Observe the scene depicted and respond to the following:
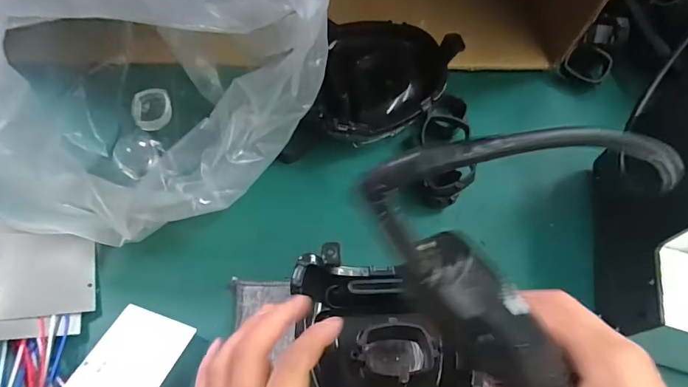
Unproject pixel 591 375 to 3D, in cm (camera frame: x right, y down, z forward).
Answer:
(10.9, 8.0, 18.1)

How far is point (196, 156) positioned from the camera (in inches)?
13.67

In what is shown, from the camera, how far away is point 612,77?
472 millimetres

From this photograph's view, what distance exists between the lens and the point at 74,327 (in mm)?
302

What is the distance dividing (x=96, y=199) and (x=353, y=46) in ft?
0.88

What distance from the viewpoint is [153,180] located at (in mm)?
340

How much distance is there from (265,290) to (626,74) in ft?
1.49

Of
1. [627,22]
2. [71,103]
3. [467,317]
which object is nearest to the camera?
[467,317]

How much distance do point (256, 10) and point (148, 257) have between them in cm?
21.3

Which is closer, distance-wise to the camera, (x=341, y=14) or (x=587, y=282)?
(x=587, y=282)

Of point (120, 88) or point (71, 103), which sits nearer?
point (71, 103)

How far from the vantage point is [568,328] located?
0.20 meters

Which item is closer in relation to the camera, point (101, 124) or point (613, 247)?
point (613, 247)

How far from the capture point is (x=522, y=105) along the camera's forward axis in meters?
0.47

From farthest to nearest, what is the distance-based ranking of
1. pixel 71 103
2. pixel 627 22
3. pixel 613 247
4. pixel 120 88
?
pixel 627 22 > pixel 120 88 > pixel 71 103 > pixel 613 247

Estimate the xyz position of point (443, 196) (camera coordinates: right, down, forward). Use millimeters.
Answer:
(87, 3, 363)

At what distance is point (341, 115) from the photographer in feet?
1.31

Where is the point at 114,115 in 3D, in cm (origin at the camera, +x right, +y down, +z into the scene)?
(-21.5, -7.3, 39.8)

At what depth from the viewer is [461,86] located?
49.1 cm

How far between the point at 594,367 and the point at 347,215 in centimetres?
24.5

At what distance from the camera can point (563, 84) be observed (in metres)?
0.46

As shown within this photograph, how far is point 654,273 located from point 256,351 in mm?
262

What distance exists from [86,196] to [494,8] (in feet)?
1.48
